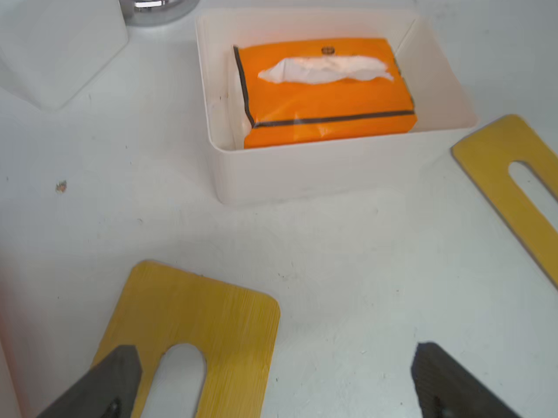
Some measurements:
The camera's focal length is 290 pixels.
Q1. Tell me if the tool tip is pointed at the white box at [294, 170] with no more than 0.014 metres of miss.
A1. No

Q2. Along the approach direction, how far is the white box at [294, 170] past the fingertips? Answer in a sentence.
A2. Along where the gripper points, the separation between its tips and the white box at [294, 170] is 15.4 centimetres.

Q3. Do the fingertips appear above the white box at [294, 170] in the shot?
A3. No.

